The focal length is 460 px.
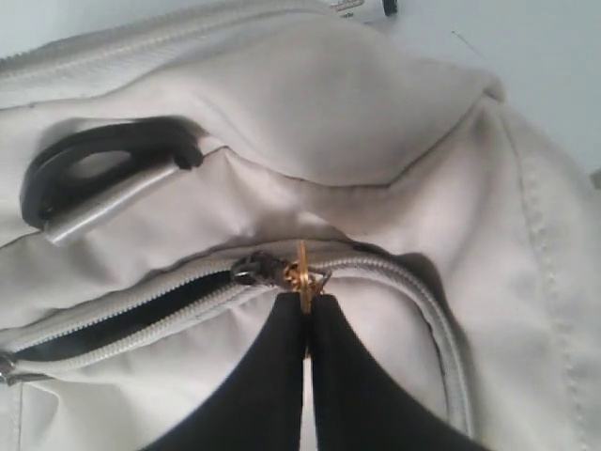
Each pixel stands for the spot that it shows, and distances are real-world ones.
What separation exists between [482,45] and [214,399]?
9.50 inches

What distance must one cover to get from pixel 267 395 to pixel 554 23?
0.818 feet

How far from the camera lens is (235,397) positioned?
72mm

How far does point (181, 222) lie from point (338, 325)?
0.11 meters

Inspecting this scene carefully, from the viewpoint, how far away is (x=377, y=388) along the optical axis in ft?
0.25

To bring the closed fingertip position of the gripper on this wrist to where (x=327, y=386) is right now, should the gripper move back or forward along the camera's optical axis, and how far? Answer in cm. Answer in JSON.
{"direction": "back", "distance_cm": 4.4}

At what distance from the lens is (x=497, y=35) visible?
250 mm

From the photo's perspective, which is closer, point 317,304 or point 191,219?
point 317,304

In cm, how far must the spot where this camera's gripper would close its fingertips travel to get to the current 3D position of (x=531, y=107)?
18.8

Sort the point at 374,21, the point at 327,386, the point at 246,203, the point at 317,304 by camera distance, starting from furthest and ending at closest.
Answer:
1. the point at 374,21
2. the point at 246,203
3. the point at 317,304
4. the point at 327,386

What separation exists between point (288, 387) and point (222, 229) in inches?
4.79

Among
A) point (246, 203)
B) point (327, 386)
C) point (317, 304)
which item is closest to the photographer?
point (327, 386)

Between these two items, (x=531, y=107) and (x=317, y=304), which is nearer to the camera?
(x=317, y=304)

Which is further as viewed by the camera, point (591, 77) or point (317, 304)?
point (591, 77)

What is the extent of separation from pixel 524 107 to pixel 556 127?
18 millimetres

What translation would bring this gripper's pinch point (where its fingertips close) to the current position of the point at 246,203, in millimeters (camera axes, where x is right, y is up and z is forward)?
(-24, 33, 72)

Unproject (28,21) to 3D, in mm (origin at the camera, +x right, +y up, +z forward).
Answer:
(-204, 139, 353)

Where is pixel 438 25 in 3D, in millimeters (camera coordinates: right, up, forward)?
(78, 100, 261)

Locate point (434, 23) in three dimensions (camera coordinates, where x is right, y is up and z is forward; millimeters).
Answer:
(76, 102, 262)

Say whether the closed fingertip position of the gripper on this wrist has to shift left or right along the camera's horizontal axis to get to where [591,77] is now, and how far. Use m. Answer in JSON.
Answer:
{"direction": "right", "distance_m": 0.143}

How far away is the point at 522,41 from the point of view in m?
0.24

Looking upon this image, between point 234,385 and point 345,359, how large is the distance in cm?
2.1

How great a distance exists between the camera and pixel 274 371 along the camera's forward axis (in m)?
0.08

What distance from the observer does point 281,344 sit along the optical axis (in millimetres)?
89

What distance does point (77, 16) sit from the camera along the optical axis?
35.6 centimetres

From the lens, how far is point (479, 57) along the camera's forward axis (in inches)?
9.91

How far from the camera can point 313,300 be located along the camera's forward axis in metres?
0.11
